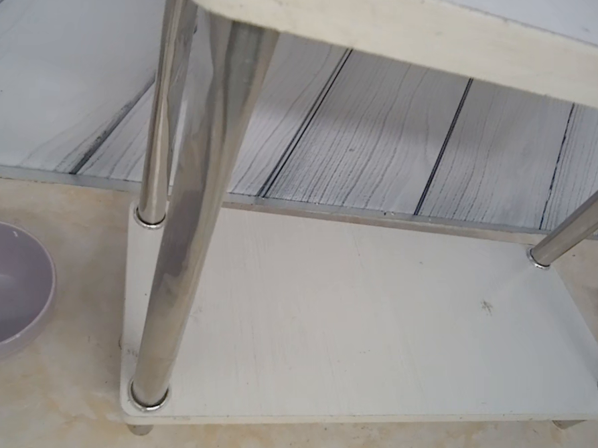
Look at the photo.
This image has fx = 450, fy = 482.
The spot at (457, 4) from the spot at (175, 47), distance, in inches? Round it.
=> 8 inches
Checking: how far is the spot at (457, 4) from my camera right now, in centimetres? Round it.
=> 12 centimetres
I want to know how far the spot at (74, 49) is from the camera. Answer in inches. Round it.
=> 16 inches
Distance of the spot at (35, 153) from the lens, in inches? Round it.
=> 18 inches
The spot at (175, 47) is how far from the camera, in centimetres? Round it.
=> 29 centimetres
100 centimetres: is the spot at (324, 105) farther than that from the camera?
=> nope
